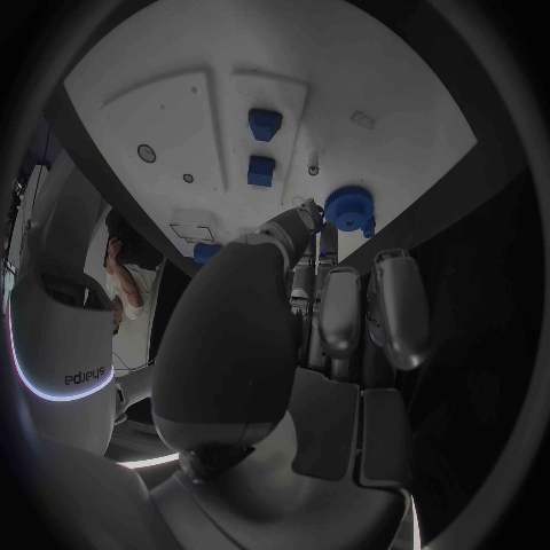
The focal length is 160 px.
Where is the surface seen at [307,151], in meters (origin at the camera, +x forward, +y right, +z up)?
(0.122, 0.027, 0.089)

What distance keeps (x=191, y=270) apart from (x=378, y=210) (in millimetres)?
568

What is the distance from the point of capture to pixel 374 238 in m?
0.229

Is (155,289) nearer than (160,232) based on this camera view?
No

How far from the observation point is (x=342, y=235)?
0.768 ft

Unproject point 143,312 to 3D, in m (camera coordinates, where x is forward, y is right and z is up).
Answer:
(1.141, -1.284, -0.282)

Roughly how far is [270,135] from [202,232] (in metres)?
0.170

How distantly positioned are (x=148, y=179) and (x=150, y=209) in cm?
8.4

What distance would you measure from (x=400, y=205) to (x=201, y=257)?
335 millimetres

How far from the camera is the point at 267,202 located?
0.570 feet

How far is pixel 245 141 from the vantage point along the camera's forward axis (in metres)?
0.108

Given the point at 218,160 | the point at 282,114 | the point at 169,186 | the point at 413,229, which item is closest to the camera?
the point at 282,114

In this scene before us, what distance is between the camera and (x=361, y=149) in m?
0.109

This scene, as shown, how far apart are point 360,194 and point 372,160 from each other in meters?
0.032

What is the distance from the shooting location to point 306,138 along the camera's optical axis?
0.362 feet

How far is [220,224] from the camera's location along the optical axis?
0.761 feet

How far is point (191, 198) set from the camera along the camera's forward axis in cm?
18.1

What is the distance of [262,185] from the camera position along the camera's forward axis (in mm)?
127

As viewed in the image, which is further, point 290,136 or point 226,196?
point 226,196

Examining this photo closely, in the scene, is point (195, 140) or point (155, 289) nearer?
point (195, 140)

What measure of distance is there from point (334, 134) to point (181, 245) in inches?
13.45

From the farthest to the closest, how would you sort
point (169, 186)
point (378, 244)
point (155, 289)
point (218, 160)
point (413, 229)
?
point (155, 289), point (378, 244), point (413, 229), point (169, 186), point (218, 160)

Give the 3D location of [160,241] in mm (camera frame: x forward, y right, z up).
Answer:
(307, -281, 66)
